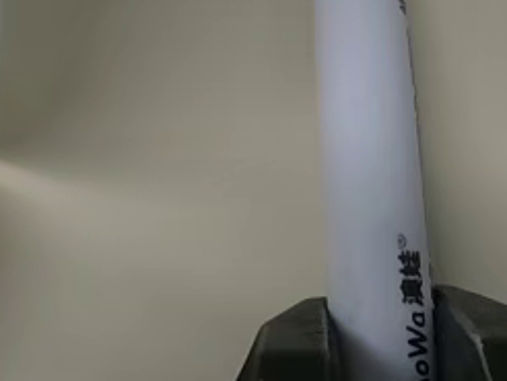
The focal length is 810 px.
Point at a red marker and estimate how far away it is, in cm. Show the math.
Pixel: (382, 307)
Opposite edges: (331, 276), (430, 269)
Size in the image = sqrt((430 - 331)**2 + (276 - 269)**2) = 99 px
True size ~ 1.2 cm
Distance = focal length * true size / size in the image = 810 * 1.2 / 99 = 9.8 cm
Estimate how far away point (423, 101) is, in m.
0.122
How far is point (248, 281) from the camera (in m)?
0.115
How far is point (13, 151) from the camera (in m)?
0.119
